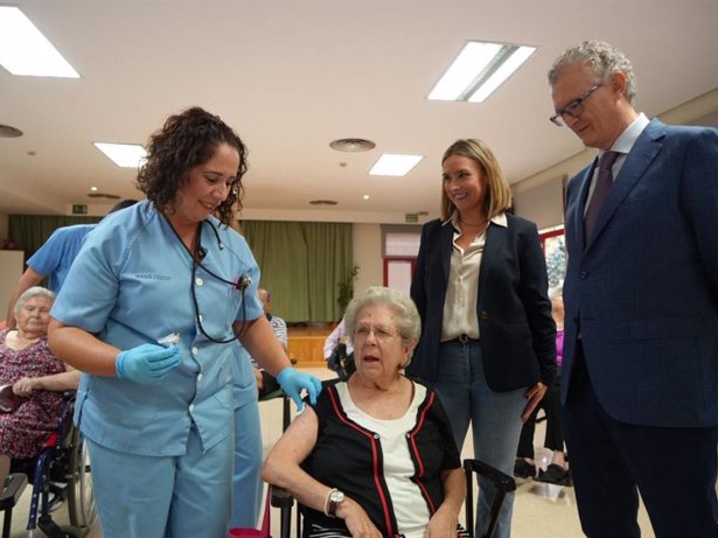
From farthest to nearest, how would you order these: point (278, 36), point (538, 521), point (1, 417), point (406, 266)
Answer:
point (406, 266) > point (278, 36) > point (538, 521) > point (1, 417)

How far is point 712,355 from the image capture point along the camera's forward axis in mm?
1073

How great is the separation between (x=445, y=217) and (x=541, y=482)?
211cm

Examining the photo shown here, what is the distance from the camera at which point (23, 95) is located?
3935 millimetres

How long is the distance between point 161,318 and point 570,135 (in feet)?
15.6

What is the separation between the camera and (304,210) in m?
9.07

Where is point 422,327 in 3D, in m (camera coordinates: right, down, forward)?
(0.22, 0.20, 1.74)

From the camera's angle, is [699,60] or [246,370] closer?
[246,370]

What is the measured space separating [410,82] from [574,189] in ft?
8.18

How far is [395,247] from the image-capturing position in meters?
9.58

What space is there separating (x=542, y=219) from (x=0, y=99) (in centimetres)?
577

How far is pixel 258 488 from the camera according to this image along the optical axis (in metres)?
1.71

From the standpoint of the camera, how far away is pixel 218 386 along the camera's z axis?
1.27 metres

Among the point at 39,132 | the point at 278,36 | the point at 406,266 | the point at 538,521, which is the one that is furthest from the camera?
the point at 406,266

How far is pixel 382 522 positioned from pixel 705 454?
78cm

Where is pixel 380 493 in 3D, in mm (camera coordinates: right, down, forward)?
(57, 605, 1350)

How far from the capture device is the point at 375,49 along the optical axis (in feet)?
10.4

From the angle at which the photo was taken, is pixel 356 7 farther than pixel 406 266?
No

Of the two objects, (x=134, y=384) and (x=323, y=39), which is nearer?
(x=134, y=384)

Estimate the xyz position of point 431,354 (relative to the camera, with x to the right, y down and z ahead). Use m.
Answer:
(0.24, 0.28, 1.63)

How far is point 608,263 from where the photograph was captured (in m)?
1.18

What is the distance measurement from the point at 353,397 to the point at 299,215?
25.5ft

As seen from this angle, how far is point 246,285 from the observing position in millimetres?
1365
